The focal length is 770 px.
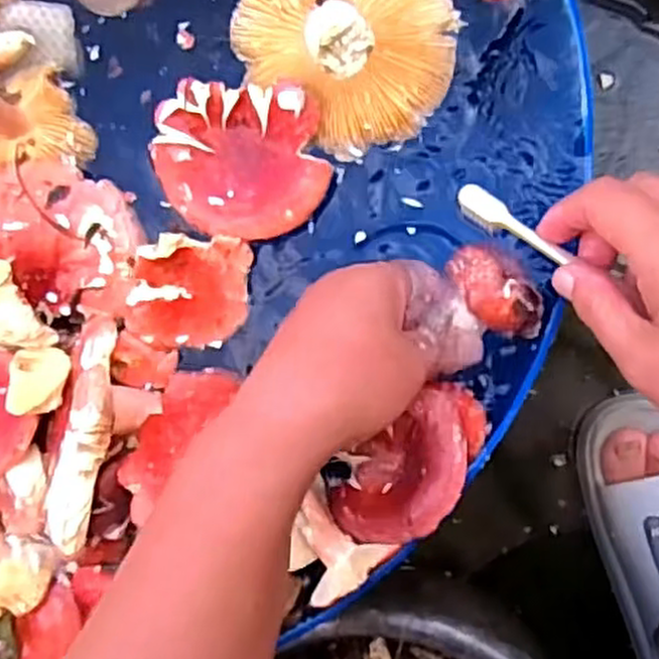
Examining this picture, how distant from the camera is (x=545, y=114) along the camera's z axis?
36.0 centimetres

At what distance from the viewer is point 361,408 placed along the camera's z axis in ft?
1.072

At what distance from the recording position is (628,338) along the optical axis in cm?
30.3

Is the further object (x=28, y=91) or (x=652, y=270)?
(x=28, y=91)

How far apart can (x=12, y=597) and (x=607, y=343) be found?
331mm

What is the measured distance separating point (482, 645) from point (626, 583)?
14.6 cm

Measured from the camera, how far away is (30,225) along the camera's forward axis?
40.9 cm

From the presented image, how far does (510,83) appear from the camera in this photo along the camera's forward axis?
1.195 feet

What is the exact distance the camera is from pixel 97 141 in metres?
0.419

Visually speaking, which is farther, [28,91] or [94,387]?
[28,91]

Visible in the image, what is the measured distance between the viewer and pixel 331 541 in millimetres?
390

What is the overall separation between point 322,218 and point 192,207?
6.8 centimetres

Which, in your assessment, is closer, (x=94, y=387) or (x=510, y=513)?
(x=94, y=387)

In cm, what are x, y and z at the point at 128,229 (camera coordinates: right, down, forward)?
(-10.4, -5.3, 41.2)

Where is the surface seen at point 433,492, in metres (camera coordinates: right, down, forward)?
(0.051, 0.079, 0.377)

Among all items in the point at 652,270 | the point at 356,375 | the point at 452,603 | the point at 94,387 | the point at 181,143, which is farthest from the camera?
the point at 452,603

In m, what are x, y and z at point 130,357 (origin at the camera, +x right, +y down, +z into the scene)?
(-0.103, 0.014, 0.415)

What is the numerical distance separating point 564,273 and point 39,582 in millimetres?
315

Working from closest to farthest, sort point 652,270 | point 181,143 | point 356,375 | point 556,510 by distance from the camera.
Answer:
point 652,270, point 356,375, point 181,143, point 556,510

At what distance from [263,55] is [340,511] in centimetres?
23.5

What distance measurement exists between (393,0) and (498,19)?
52 mm

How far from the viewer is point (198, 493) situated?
0.297 m

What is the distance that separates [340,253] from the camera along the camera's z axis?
390 mm
